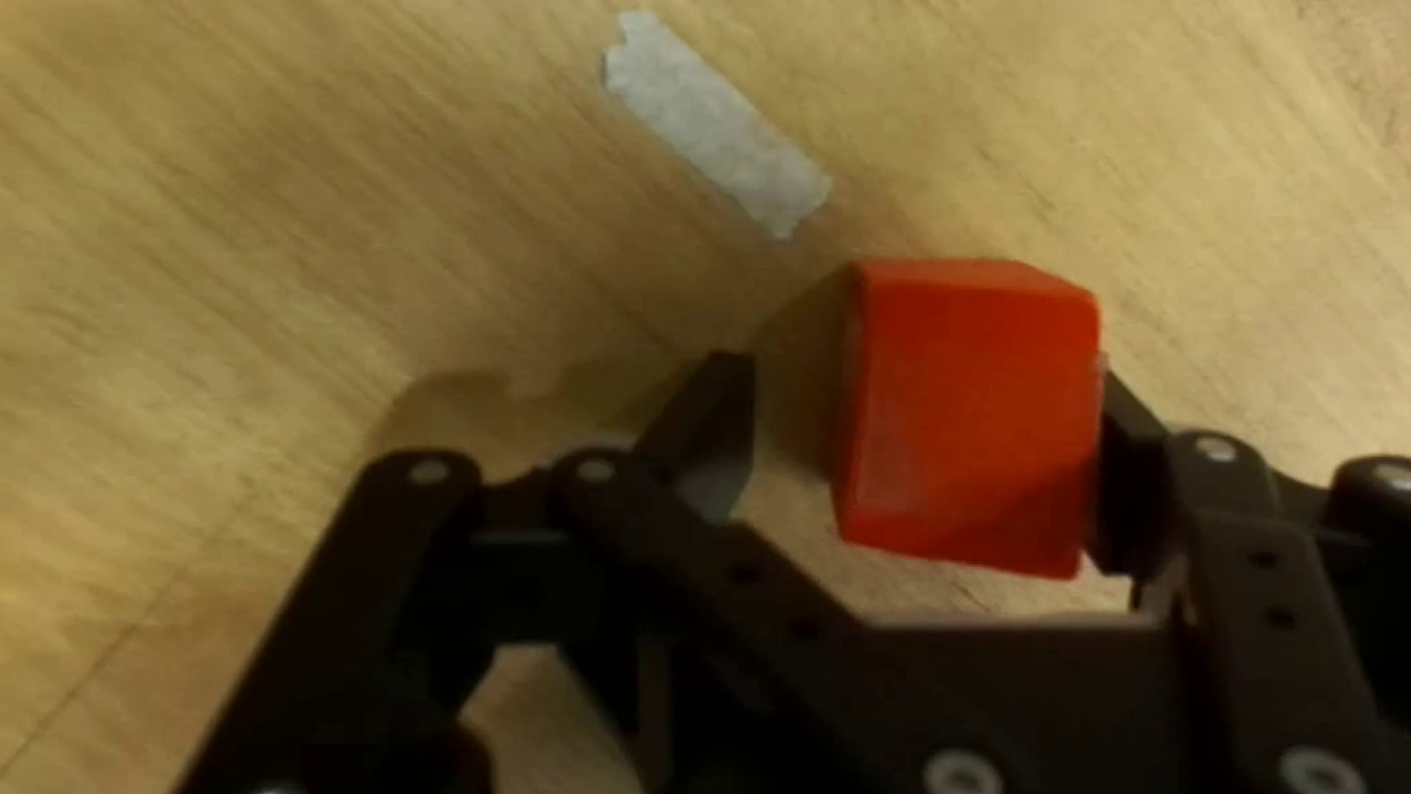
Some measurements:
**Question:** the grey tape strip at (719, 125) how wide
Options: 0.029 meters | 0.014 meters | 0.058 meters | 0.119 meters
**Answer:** 0.014 meters

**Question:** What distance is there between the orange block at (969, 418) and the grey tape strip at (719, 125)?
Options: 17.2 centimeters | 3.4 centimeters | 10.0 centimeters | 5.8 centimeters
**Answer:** 5.8 centimeters

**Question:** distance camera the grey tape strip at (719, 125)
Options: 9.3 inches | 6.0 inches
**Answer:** 6.0 inches

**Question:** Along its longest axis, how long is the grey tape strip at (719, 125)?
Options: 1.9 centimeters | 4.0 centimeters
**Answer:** 4.0 centimeters

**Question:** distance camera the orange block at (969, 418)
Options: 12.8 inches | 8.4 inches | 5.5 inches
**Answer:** 5.5 inches

